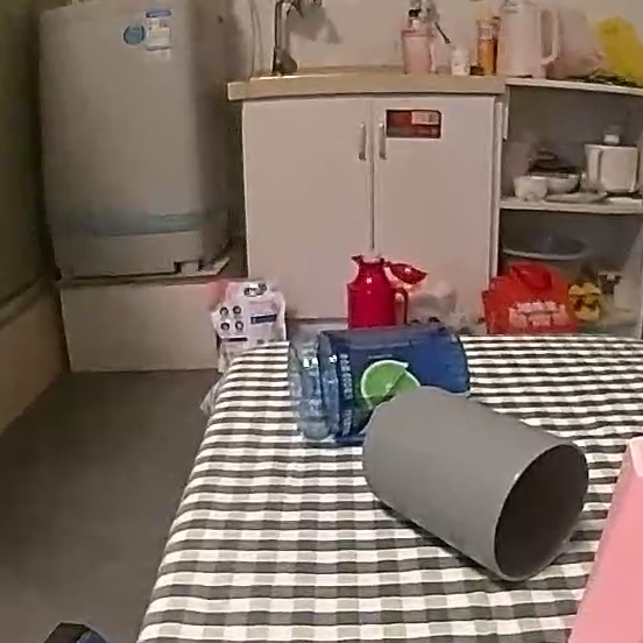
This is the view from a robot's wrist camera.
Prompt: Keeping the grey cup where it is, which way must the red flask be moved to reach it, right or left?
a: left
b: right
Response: b: right

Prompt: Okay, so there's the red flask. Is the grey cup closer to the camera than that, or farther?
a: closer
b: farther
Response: a: closer

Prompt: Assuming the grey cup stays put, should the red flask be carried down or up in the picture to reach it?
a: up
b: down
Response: b: down

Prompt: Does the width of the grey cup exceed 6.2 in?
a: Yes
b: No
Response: b: No

